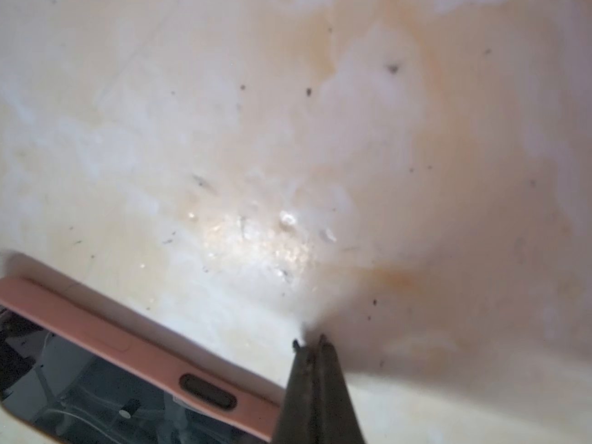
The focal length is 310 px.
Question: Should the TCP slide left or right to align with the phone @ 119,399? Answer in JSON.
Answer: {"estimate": "left"}

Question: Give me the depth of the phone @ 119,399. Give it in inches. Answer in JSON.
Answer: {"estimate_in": 4.7}

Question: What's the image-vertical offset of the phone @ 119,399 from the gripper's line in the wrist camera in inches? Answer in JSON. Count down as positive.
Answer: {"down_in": 1.3}

